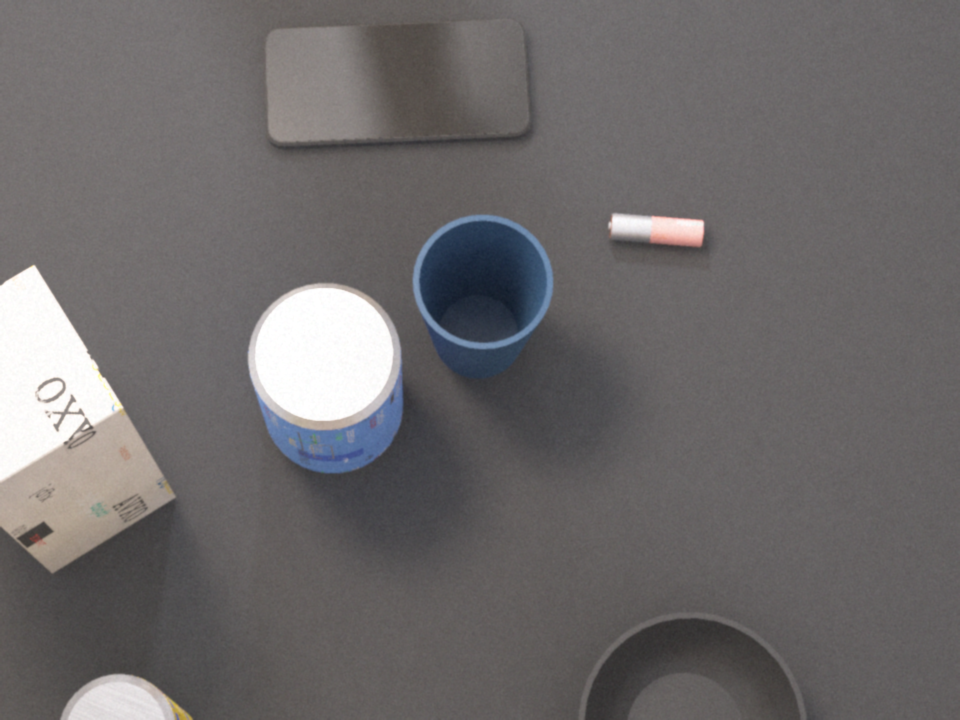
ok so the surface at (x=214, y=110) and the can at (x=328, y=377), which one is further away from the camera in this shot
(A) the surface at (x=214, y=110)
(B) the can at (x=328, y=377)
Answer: (A) the surface at (x=214, y=110)
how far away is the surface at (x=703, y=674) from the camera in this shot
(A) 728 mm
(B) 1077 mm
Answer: (B) 1077 mm
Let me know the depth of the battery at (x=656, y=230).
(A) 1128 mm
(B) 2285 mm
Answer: (A) 1128 mm
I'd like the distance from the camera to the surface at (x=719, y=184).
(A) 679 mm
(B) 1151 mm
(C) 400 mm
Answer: (B) 1151 mm
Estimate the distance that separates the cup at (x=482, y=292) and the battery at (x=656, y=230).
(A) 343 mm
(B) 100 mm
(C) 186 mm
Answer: (B) 100 mm
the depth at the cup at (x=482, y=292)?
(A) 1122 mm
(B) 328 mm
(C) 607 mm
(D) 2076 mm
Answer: (A) 1122 mm
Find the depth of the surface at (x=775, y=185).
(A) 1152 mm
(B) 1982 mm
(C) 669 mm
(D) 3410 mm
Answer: (A) 1152 mm
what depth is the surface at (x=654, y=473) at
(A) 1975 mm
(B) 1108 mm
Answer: (B) 1108 mm
